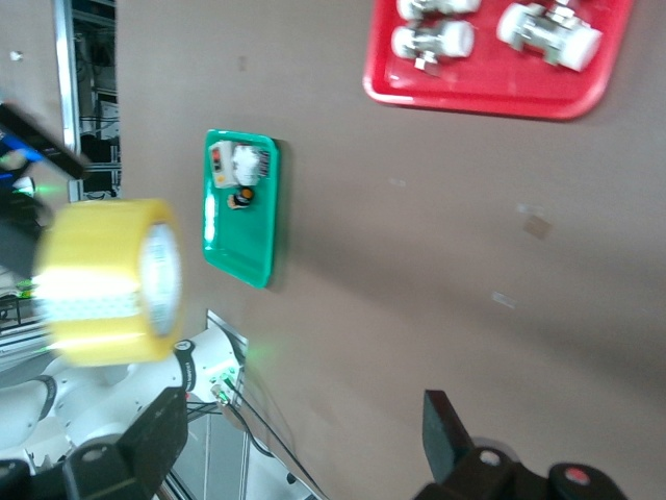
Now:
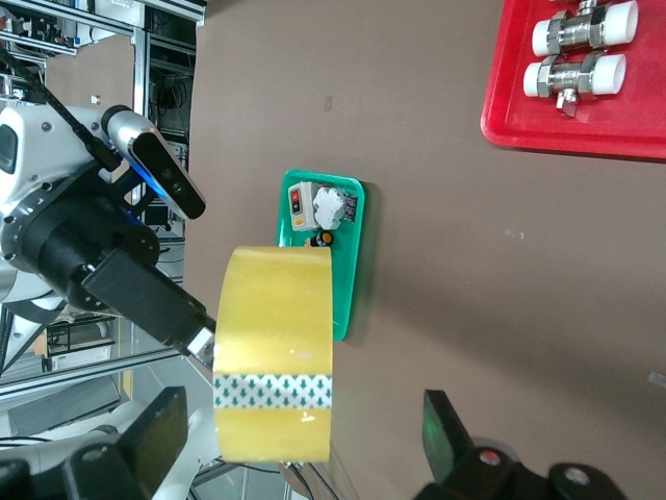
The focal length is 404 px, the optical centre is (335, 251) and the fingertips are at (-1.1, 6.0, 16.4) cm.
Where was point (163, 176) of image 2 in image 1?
[34, 141]
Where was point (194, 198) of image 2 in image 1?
[70, 161]
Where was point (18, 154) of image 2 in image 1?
out of view
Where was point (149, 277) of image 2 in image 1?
[11, 230]
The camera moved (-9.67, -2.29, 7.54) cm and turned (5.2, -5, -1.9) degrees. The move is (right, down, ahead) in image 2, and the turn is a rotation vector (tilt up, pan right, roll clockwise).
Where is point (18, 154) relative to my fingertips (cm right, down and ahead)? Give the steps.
Match in image 1: out of view, so can't triangulate
Depth ≈ 24.7 cm
Right of the camera ≈ -19.7 cm
Down from the camera ≈ -6.0 cm
Offset = (right, down, depth) − fingertips = (-19.7, -6.0, 24.7) − (-1.1, 6.0, 16.4) = (-18.6, -12.0, 8.3) cm
If I closed now, would that point be between the fingertips? no
